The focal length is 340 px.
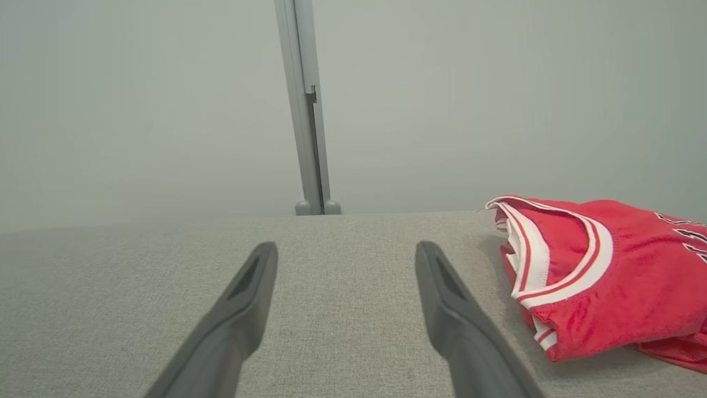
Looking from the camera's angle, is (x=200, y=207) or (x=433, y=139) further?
(x=200, y=207)

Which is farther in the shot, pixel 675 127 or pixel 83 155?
pixel 83 155

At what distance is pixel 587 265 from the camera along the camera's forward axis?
0.27 metres

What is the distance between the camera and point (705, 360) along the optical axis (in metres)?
0.25

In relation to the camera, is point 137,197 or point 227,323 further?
point 137,197

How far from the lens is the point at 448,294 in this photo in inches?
3.33

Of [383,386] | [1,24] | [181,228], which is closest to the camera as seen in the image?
[383,386]

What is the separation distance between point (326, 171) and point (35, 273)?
55.2cm

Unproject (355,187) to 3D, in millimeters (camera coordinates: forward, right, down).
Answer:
(821, 2, -26)

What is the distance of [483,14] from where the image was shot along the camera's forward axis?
0.66 metres

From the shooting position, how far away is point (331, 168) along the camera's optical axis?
2.637 ft

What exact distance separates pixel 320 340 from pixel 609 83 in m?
0.76

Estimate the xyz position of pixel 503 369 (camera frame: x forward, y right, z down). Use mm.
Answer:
(66, 29, 33)

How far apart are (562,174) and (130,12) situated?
3.191 ft

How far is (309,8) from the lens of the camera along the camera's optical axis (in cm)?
66.9

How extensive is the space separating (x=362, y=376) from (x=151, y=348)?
0.18 m

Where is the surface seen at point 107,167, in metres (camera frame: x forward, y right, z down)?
(0.824, -0.614, -0.079)

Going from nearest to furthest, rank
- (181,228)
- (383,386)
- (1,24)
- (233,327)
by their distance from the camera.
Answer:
1. (233,327)
2. (383,386)
3. (181,228)
4. (1,24)

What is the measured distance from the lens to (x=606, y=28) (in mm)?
654

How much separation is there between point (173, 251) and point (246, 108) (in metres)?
0.43

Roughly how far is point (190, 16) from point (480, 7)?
21.93 inches

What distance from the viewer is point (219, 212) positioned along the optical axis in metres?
0.86

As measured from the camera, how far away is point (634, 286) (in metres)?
0.25
